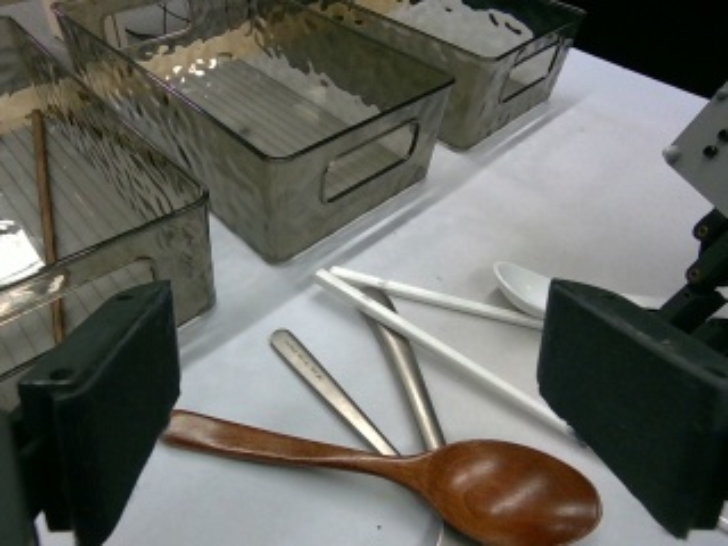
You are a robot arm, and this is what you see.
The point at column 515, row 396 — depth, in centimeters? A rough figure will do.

Estimated at 25 centimeters.

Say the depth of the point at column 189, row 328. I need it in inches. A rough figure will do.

Close to 10 inches.

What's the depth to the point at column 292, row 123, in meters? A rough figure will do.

Roughly 0.40 meters.

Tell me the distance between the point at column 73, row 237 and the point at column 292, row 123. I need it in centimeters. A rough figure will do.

They're about 19 centimeters apart.

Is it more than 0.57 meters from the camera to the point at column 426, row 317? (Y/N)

N

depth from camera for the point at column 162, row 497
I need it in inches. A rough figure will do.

I'd estimate 8 inches.

